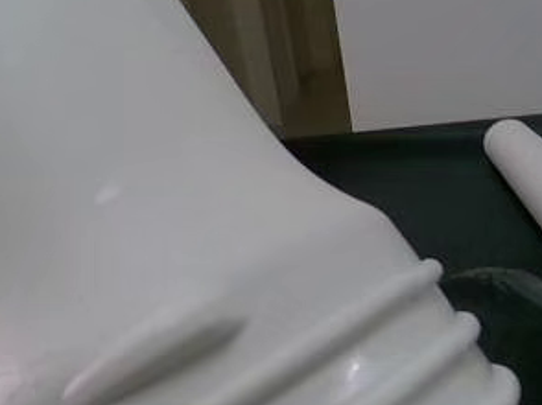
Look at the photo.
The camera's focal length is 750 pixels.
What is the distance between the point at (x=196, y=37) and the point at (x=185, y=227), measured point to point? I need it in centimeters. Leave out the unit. 2.4
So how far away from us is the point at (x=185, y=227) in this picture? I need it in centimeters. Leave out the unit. 6.1
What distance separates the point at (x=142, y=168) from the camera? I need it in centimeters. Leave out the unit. 6.3
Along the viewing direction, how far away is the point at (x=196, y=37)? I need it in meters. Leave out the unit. 0.076
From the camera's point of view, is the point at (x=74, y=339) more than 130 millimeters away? no
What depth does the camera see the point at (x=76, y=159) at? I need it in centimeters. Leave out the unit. 6.2
